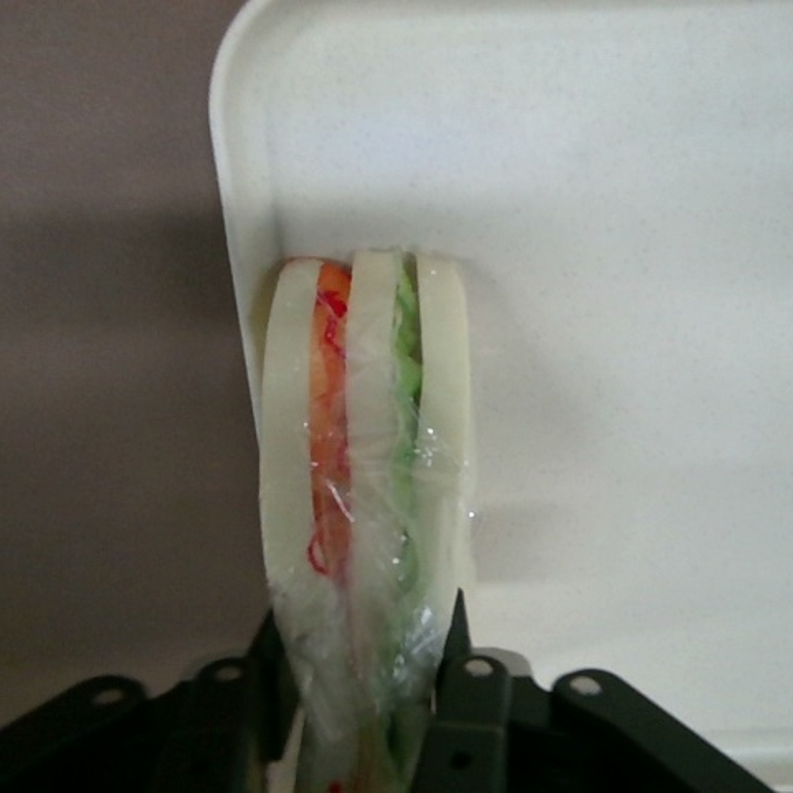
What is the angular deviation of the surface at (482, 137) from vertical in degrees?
89 deg
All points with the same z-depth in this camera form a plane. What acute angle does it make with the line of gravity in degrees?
70 deg
